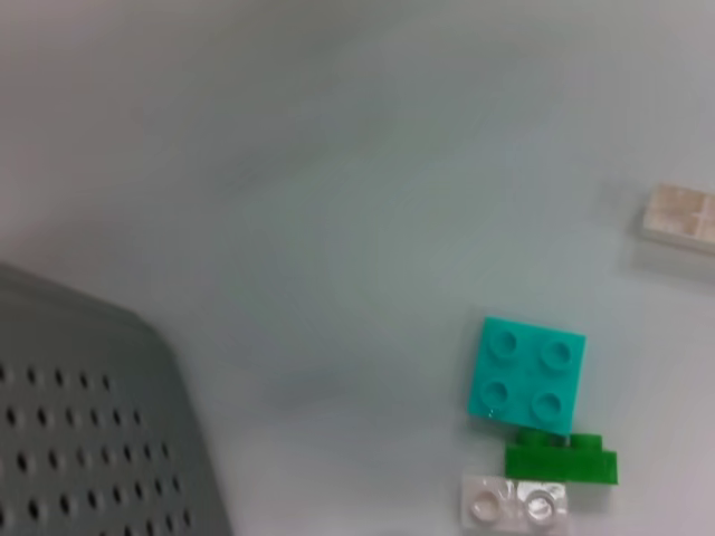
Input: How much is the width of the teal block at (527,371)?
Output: approximately 3.0 cm
